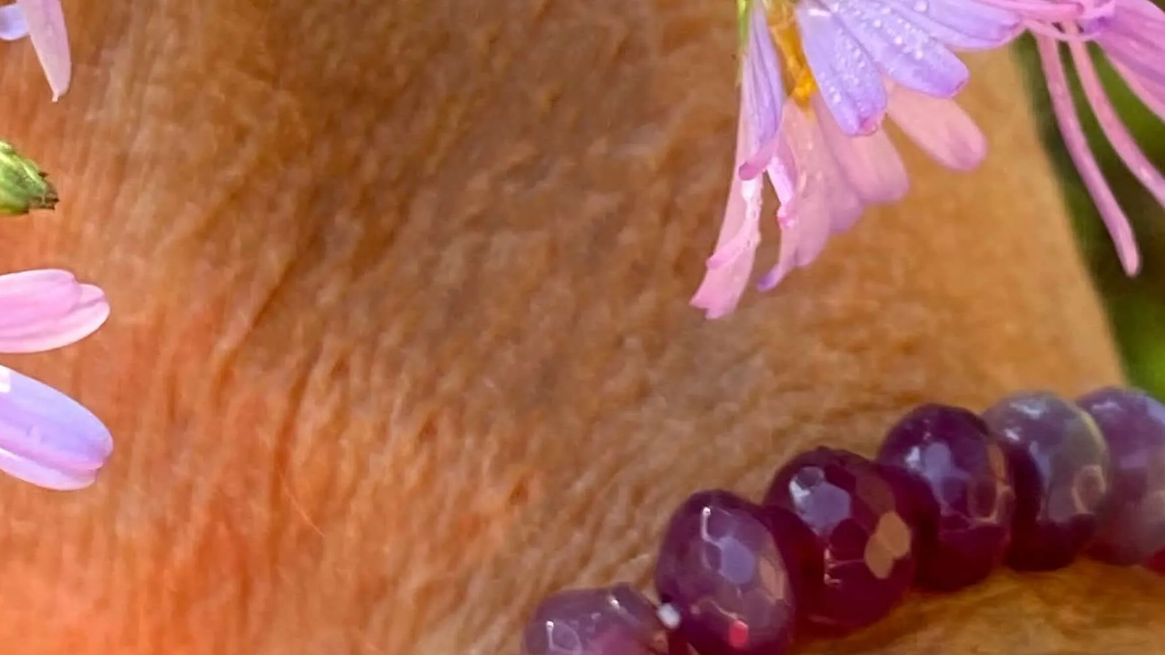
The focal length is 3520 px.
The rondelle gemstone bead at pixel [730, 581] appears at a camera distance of 7.7in.
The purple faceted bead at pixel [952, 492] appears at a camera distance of 7.8in.
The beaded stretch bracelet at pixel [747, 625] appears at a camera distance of 7.7in.
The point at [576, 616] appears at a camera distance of 7.7in.
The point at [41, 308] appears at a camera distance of 6.9in.
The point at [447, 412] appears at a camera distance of 8.2in.
